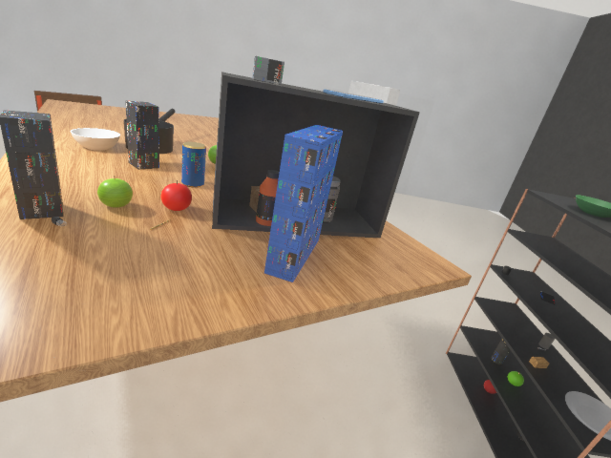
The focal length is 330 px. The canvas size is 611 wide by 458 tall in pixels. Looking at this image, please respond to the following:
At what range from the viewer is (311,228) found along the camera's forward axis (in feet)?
2.155

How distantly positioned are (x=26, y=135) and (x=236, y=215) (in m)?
0.429

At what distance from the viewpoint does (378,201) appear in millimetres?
888

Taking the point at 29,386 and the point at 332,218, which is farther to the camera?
the point at 332,218

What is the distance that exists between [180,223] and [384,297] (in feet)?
1.579

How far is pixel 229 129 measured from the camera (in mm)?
834

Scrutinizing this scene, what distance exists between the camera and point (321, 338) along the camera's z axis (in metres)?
1.822

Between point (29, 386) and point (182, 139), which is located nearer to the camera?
point (29, 386)

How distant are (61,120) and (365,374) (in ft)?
5.967

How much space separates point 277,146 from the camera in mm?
882

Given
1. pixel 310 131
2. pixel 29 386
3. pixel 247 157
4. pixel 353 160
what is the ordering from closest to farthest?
pixel 29 386 < pixel 310 131 < pixel 247 157 < pixel 353 160

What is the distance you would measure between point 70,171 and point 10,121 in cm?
36.7

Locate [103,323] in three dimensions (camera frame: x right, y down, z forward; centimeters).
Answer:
(-28.0, 13.2, 45.3)

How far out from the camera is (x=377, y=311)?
213.7 centimetres

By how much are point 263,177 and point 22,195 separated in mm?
521

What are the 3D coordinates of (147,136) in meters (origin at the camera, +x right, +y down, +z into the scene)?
(-0.487, -0.284, 1.007)

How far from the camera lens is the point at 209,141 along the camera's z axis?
5.059 ft

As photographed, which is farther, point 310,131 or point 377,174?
point 377,174

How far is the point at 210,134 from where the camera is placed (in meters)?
1.699

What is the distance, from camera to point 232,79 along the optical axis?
63.2 centimetres

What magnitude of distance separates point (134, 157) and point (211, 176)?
0.240m

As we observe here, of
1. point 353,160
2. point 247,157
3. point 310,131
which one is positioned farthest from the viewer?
point 353,160

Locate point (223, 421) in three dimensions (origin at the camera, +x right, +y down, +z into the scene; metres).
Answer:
(-0.326, 0.769, 1.305)
